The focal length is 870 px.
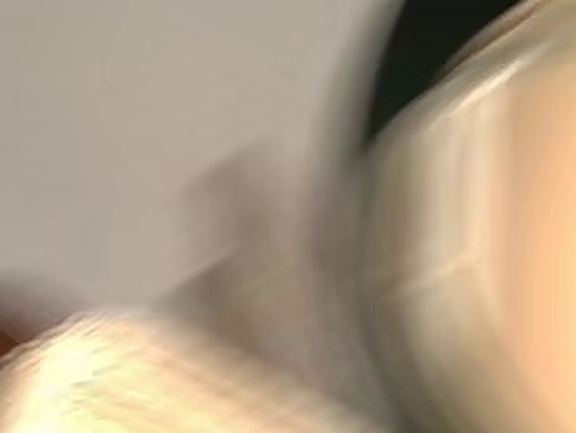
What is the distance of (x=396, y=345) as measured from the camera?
1.414 ft

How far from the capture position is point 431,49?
472 millimetres

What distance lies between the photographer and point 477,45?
1.490 feet

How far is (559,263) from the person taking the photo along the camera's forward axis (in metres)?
0.41

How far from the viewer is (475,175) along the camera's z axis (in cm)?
42.9

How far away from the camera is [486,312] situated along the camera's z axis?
41.3 centimetres

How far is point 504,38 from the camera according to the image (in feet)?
1.46

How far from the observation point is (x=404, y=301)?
16.95 inches

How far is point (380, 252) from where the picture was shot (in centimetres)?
43.8
